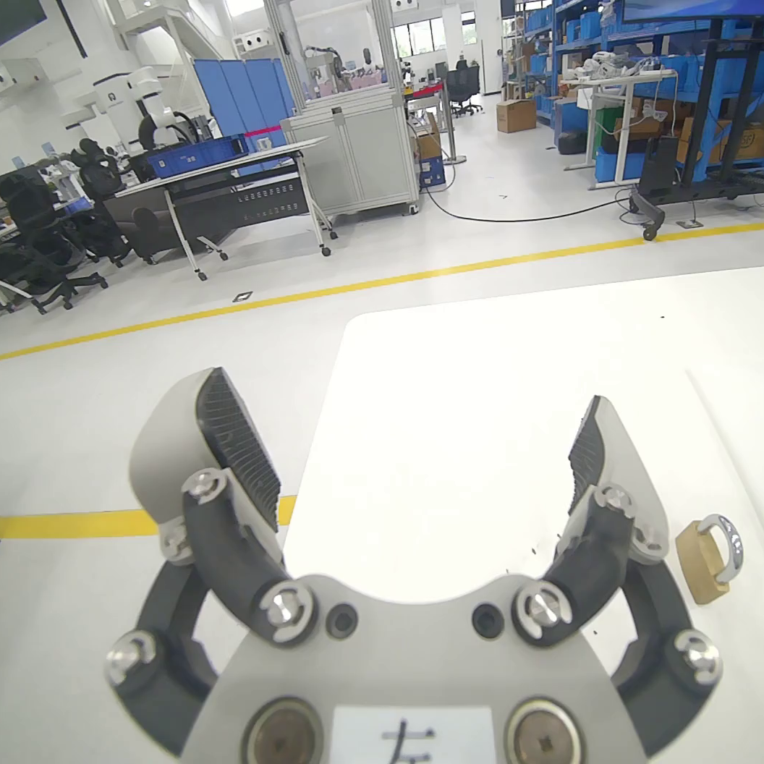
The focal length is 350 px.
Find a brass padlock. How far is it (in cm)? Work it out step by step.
Position in the image: (707, 576)
Edges: (699, 521), (726, 592)
Size in pixels = sqrt((726 - 699)**2 + (592 - 521)**2) = 76 px
Actual size ~ 4.4 cm
Depth = focal length * actual size / size in pixels = 350 * 4.4 / 76 = 20.3 cm
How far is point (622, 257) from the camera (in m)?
1.967
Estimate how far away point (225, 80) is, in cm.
415.9
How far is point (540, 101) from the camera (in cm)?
576.8
